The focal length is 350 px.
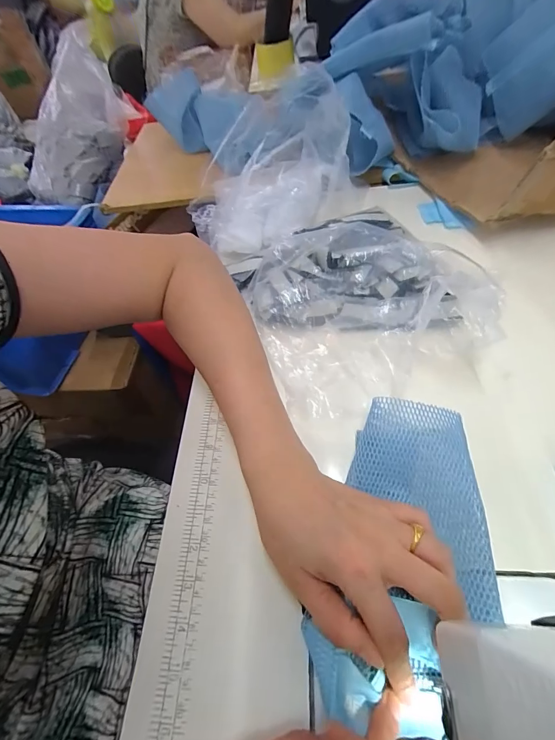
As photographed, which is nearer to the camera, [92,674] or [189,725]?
[189,725]

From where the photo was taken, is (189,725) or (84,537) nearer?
(189,725)

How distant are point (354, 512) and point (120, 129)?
0.93 metres

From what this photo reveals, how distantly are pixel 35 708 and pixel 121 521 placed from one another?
0.17 m

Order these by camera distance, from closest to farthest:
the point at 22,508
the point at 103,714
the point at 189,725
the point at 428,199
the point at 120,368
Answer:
the point at 189,725 → the point at 22,508 → the point at 103,714 → the point at 428,199 → the point at 120,368

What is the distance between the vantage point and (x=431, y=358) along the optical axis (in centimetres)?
32.6

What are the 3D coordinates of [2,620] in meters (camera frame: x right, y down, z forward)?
(-0.202, 0.184, 0.257)

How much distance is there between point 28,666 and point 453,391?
48.5 centimetres

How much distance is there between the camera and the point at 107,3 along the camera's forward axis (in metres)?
1.36

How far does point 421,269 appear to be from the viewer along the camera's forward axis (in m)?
0.37

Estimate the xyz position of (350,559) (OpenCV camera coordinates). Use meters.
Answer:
(0.044, 0.112, 0.208)

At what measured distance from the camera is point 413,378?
326 mm

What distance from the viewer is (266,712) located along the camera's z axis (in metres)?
0.22

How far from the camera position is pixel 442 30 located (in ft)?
1.60

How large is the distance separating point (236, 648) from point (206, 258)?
304 millimetres

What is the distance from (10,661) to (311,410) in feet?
1.22

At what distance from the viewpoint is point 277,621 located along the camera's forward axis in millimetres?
246

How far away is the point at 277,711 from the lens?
219 mm

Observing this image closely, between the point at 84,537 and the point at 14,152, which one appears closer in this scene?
the point at 84,537

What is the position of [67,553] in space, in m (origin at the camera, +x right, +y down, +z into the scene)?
(-0.235, 0.205, 0.392)

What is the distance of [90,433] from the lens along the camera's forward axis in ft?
2.62

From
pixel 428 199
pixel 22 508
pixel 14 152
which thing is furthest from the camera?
pixel 14 152

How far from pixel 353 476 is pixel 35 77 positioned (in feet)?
9.45
